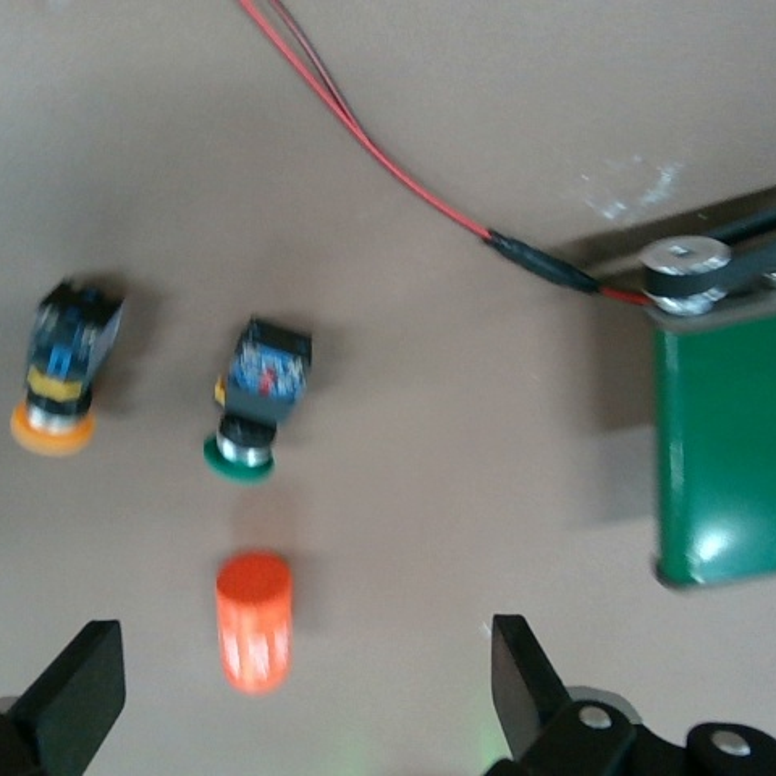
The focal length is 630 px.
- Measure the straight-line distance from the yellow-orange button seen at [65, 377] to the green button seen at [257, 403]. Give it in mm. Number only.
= 88
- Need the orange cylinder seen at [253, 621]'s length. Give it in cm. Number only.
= 9.4
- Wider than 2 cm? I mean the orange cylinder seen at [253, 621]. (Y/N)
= Y
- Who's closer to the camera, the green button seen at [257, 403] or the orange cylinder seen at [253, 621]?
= green button
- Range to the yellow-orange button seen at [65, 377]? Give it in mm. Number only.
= 284
